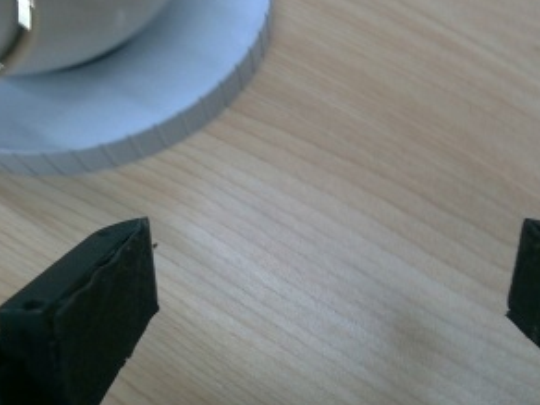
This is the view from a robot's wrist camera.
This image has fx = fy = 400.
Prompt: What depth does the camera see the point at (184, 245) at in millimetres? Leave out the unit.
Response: 146

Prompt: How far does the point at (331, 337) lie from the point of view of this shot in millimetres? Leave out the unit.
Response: 131

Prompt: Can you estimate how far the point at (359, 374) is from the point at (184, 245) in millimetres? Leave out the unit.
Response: 74

